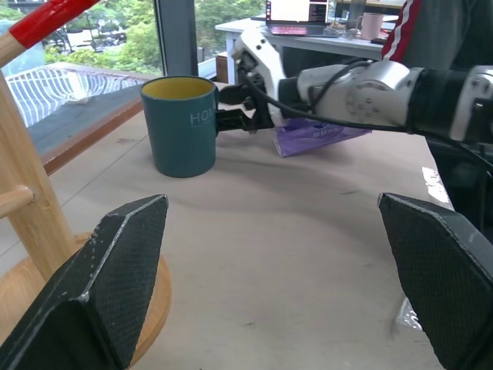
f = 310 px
**If I tell a helper to swap the mug with the purple tissue pack, in which direction would they carry the mug across the image, right or left?**
Right

**A hand sweeping in sideways from the right side of the frame would come level with which one first, the mug or the purple tissue pack?**
The purple tissue pack

